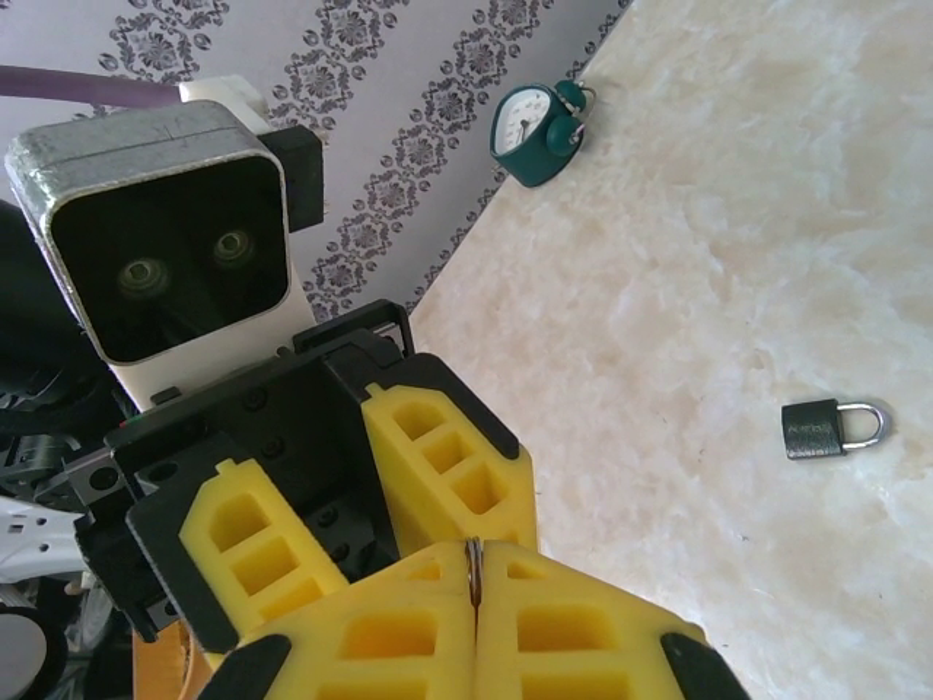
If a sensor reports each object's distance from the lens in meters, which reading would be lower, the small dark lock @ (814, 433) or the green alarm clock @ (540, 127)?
The small dark lock.
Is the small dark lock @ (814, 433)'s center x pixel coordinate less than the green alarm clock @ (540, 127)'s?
No.
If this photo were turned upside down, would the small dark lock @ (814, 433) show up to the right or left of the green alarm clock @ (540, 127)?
Left.
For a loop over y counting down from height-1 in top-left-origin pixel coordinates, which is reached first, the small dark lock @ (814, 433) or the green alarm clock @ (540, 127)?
The small dark lock.
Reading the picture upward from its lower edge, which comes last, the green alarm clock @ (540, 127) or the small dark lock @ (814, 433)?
The green alarm clock.
